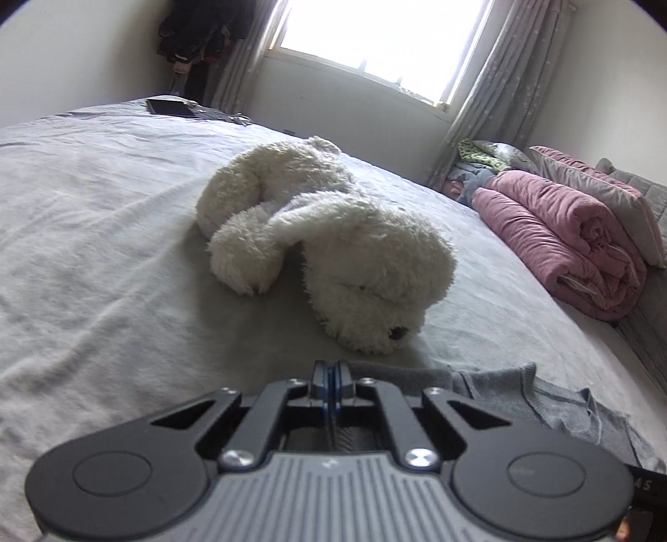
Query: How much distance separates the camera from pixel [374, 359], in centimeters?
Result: About 24.4 cm
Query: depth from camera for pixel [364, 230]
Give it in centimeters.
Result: About 21.2 cm
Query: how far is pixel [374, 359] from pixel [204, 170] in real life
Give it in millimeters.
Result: About 413 mm
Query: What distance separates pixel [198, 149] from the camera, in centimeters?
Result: About 56.0 cm
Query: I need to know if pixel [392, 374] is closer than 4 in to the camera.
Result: No
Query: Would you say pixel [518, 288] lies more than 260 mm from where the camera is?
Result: Yes
